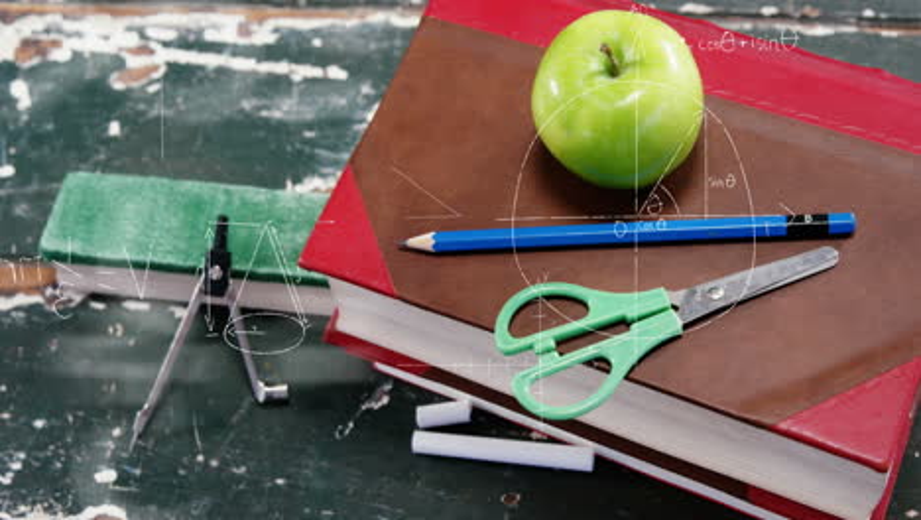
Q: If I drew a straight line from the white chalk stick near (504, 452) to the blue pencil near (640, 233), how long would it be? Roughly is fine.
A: About 125 mm.
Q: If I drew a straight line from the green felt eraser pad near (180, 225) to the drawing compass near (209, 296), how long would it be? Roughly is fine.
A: About 35 mm.
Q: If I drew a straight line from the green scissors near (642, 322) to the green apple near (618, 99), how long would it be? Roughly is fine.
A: About 84 mm.
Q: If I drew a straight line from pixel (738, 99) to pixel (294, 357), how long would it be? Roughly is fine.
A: About 225 mm.
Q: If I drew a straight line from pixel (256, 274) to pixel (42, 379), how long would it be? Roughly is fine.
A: About 110 mm.
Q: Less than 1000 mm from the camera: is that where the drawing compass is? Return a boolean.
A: True
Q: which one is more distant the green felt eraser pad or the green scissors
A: Probably the green felt eraser pad.
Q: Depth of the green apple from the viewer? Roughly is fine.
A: Roughly 588 mm.
